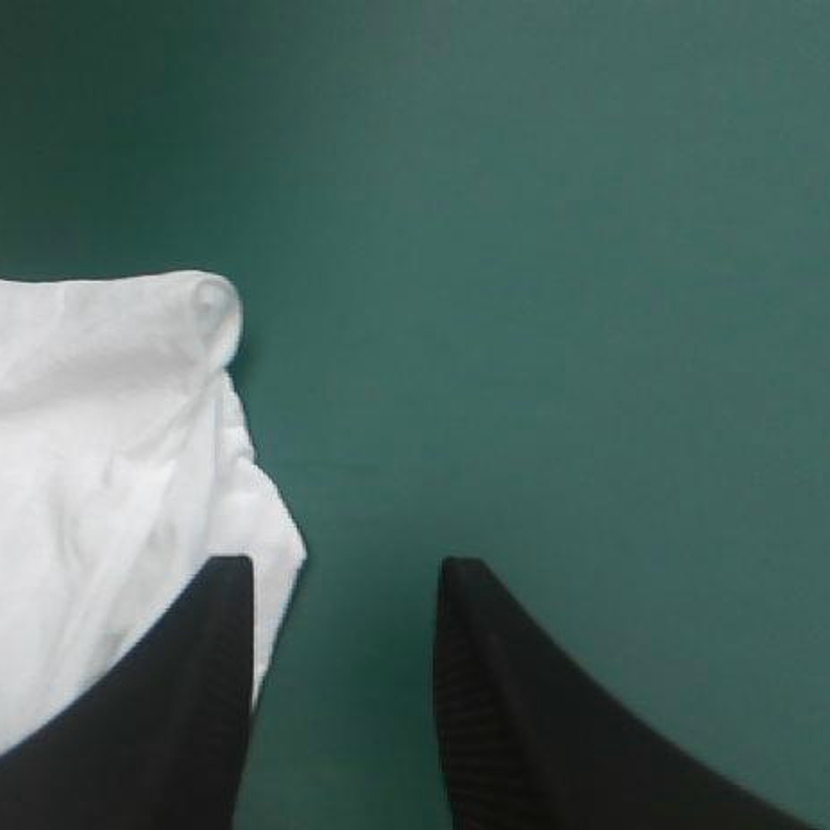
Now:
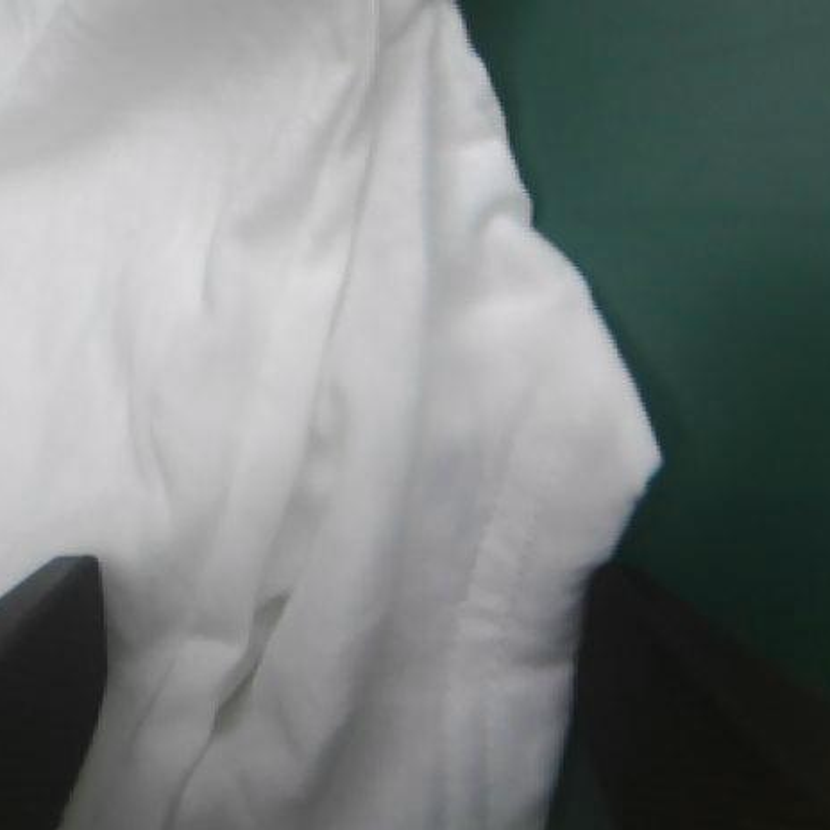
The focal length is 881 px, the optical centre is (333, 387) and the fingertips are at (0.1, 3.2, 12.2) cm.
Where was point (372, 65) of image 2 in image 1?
[198, 395]
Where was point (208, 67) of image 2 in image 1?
[115, 386]
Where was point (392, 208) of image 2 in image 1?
[199, 450]
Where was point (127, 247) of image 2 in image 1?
[57, 462]
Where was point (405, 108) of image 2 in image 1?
[207, 411]
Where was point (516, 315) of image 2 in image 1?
[251, 501]
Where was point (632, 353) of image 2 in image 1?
[297, 518]
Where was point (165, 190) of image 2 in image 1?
[85, 441]
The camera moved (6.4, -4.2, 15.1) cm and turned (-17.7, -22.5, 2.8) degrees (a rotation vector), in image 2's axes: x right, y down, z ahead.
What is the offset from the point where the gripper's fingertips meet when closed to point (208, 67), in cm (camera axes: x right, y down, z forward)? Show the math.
In image 1: (115, 386)
Lens distortion: small
With the camera's turn undone = (115, 386) rotated by (17.7, 22.5, -2.8) degrees = (460, 106)
Shift in x = 460 - 208 = 252 px
Pixels from centre = 460 - 333 = 127 px
Depth = (focal length × move right - pixels from centre × move ahead) / shift = (881 × 6.4 - 127 × 15.1) / 252 = (5638.4 - 1917.7) / 252 = 3720.7 / 252 = 14.8 cm
Right of the camera = (x - centre x) × depth / focal length = (208 - 333) × 14.8 / 881 = -2.1 cm
Down from the camera = (y - centre y) × depth / focal length = (67 - 387) × 14.8 / 881 = -5.4 cm
Offset = (right, down, depth) - fingertips = (-2.1, -5.4, 14.8) - (0.1, 3.2, 12.2) = (-2.2, -8.6, 2.6) cm
If I closed now, would that point be between the fingertips? no
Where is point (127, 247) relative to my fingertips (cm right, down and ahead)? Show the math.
In image 1: (57, 462)
Lens distortion: small
With the camera's turn undone = (57, 462) rotated by (17.7, 22.5, -2.8) degrees = (410, 190)
Shift in x = 410 - 127 = 283 px
Pixels from centre = 410 - 333 = 77 px
Depth = (focal length × move right - pixels from centre × move ahead) / shift = (881 × 6.4 - 77 × 15.1) / 283 = (5638.4 - 1162.7) / 283 = 4475.7 / 283 = 15.8 cm
Right of the camera = (x - centre x) × depth / focal length = (127 - 333) × 15.8 / 881 = -3.7 cm
Down from the camera = (y - centre y) × depth / focal length = (247 - 387) × 15.8 / 881 = -2.5 cm
Offset = (right, down, depth) - fingertips = (-3.7, -2.5, 15.8) - (0.1, 3.2, 12.2) = (-3.8, -5.7, 3.6) cm
If I closed now, would that point be between the fingertips? no
